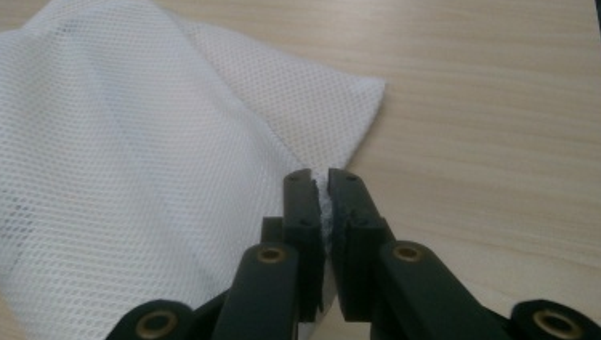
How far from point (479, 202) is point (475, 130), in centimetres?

4.4 cm

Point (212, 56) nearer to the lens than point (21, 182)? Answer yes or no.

no

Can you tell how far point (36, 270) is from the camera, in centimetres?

16.0 cm

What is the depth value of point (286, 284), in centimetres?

6.3 cm

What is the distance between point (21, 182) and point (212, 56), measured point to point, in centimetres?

12.8 cm

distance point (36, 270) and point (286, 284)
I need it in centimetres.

15.9 cm

